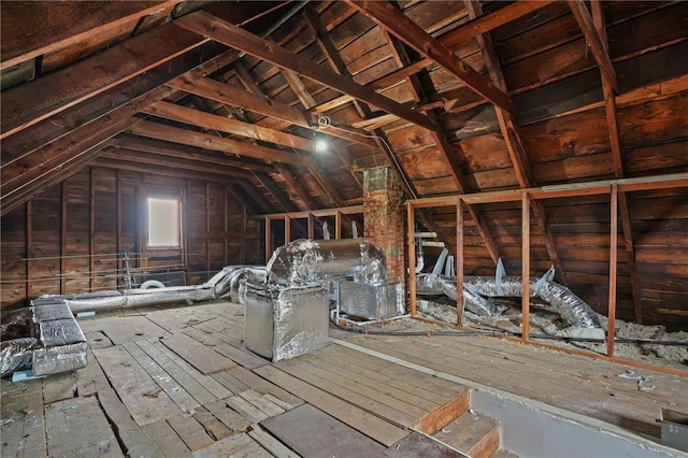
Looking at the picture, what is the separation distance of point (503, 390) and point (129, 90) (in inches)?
112

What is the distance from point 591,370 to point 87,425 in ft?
11.2

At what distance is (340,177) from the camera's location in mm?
5070

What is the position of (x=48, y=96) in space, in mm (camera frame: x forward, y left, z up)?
(1055, 917, 413)

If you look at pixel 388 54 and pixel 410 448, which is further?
pixel 388 54

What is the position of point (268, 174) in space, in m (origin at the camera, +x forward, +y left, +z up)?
(6.18, 1.38, 0.99)

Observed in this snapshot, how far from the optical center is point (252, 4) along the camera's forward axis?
80.2 inches

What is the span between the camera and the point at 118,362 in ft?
9.20

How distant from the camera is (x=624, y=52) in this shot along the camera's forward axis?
242cm

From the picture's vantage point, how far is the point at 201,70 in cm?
325

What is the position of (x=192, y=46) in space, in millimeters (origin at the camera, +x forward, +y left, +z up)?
(1561, 695, 838)

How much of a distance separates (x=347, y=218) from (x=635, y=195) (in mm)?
3683

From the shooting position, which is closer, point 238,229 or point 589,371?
point 589,371

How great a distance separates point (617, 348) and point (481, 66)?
9.93 ft

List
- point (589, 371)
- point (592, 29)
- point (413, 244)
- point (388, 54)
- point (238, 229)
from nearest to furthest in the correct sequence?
point (592, 29) < point (589, 371) < point (388, 54) < point (413, 244) < point (238, 229)

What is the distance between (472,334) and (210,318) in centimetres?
315

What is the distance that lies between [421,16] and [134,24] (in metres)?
2.29

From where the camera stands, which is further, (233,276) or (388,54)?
(233,276)

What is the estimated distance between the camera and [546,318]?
167 inches

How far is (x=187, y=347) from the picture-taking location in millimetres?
3184

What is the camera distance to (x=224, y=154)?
218 inches

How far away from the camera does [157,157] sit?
556 centimetres

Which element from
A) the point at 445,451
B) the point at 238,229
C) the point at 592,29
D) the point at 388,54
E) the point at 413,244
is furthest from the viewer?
the point at 238,229
